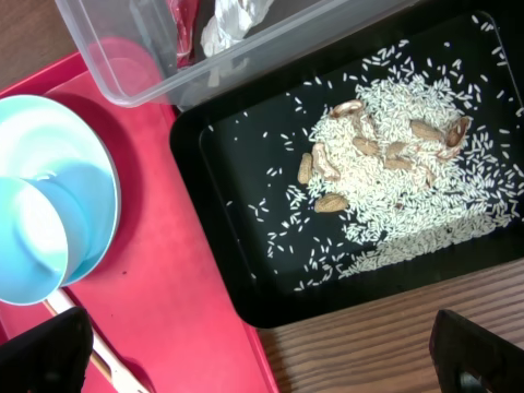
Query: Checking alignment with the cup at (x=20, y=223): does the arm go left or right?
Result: Left, as far as I can tell.
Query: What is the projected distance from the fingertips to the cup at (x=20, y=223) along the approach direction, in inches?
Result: 9.5 inches more.
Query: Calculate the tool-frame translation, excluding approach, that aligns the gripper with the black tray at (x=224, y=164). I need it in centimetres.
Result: The sideways and vertical offset from the gripper's axis to the black tray at (x=224, y=164) is 3.4 centimetres to the left and 3.4 centimetres down.
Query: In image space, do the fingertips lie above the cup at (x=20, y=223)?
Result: No.
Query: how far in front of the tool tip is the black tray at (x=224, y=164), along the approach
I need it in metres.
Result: Close to 0.225 metres.
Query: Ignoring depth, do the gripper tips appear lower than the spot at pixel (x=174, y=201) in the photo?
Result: Yes.
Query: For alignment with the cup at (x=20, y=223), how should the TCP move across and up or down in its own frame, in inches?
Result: To line the gripper up with the cup at (x=20, y=223) in its own frame, it should move 9.8 inches to the left and 4.1 inches down.
